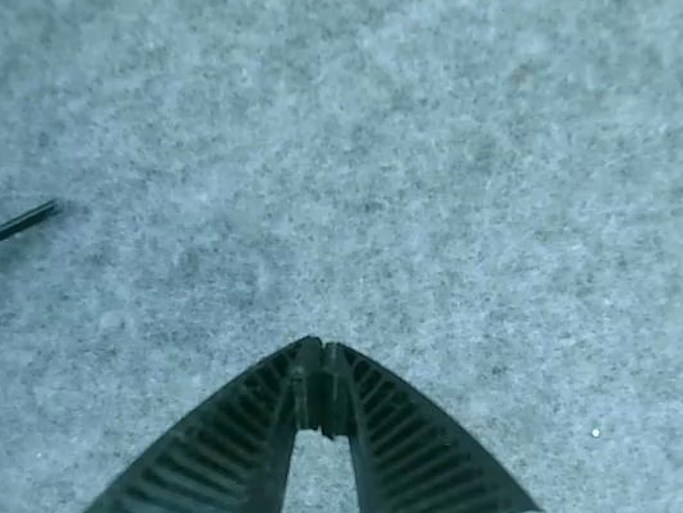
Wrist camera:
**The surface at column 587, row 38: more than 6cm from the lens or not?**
Yes

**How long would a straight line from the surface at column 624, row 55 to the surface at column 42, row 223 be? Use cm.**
~15.0cm

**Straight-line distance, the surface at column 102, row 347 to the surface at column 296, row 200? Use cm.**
~6.6cm

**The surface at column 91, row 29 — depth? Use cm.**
~14.1cm

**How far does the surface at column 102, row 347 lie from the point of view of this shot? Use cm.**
~15.6cm

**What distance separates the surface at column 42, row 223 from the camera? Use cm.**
~15.1cm

